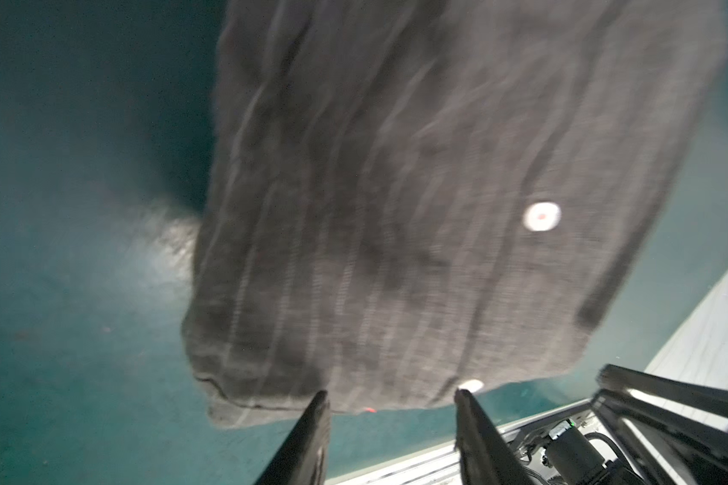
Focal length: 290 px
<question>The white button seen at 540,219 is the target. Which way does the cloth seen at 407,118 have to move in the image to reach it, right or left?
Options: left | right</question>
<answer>right</answer>
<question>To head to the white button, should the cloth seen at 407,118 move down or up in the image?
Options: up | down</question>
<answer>down</answer>
